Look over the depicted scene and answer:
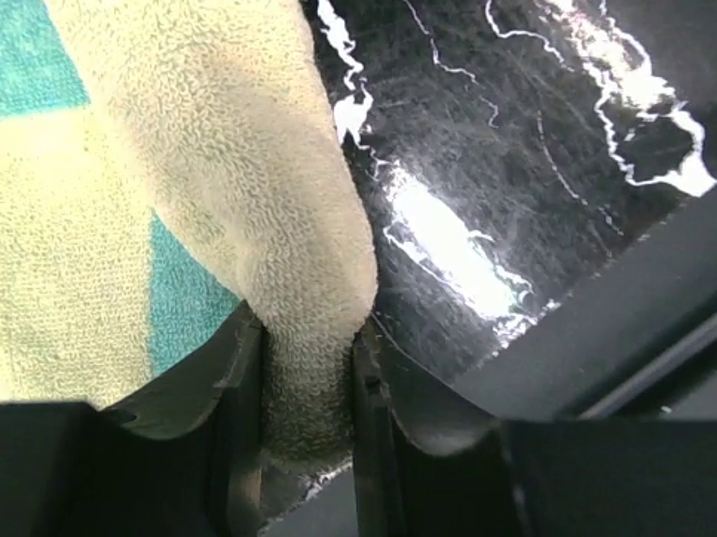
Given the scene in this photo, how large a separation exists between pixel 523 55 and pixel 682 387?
0.347 ft

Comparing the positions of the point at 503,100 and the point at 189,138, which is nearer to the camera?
the point at 189,138

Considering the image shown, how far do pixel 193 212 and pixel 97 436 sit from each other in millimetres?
84

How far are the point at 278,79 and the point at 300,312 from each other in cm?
4.5

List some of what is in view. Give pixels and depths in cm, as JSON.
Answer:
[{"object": "tube", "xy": [210, 107], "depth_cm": 10.4}, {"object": "pale yellow towel", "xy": [3, 226], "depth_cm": 14.1}]

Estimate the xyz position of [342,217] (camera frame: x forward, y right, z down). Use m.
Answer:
(0.117, -0.003, -0.010)

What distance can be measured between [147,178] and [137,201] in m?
0.027

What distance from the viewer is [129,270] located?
0.470 feet

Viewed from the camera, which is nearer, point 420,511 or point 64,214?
point 420,511

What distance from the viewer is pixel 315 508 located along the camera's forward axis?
177 millimetres

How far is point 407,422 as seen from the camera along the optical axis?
0.252ft

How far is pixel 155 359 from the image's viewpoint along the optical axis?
14.6cm

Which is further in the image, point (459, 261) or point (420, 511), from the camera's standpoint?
point (459, 261)

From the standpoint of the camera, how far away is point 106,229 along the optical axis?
143 millimetres

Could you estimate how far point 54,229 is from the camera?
0.142 meters

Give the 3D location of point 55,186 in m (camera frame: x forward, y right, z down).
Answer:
(0.141, -0.077, -0.021)

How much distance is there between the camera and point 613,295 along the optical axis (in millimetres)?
170

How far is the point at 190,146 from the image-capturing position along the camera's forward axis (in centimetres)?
10.7
